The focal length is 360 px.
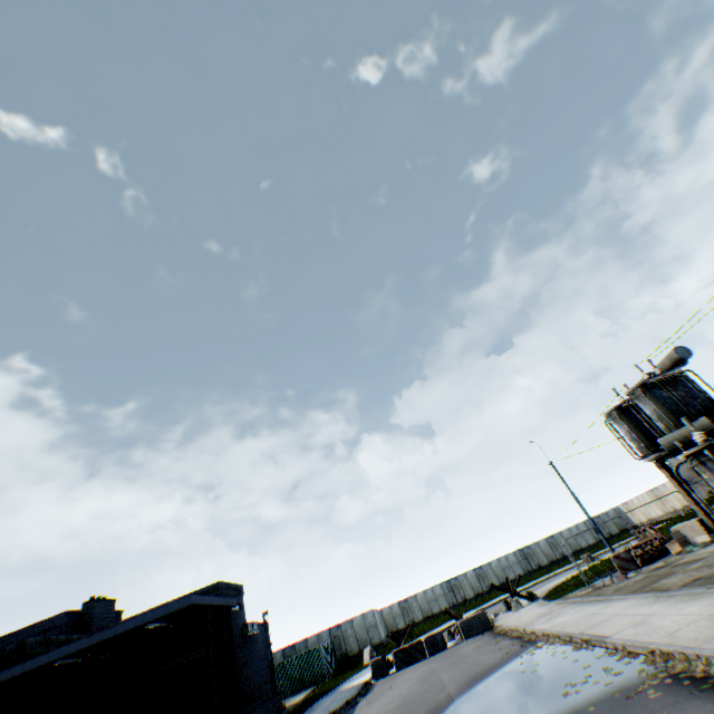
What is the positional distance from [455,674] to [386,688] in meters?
4.85

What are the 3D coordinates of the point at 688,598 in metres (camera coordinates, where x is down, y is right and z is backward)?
(5.98, 8.22, -8.84)

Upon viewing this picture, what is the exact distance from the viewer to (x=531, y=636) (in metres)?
13.3

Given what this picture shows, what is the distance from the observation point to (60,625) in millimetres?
20703

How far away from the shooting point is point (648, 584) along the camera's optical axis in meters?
12.4

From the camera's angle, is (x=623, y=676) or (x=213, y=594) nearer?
(x=623, y=676)

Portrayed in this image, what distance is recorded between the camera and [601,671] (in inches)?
292

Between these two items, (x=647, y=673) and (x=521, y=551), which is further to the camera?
(x=521, y=551)

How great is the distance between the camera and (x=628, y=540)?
3691 cm

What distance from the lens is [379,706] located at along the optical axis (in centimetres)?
1283

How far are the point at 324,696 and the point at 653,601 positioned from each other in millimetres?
18486

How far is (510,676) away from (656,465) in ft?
45.1

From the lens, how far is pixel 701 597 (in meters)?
8.52

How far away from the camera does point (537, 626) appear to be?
44.3 feet

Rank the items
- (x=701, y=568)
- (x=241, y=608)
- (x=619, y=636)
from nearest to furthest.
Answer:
(x=619, y=636) < (x=701, y=568) < (x=241, y=608)

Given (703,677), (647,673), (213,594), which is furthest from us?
(213,594)

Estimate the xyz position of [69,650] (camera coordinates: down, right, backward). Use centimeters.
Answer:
(1307, -1277, -1588)

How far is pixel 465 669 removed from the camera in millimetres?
12703

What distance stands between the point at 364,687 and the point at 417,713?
10631mm

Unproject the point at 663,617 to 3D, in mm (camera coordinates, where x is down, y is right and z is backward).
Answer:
(6037, 7097, -8273)

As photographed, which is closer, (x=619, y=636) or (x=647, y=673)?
(x=647, y=673)

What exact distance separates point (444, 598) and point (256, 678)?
32.8m

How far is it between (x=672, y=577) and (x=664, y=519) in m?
40.7
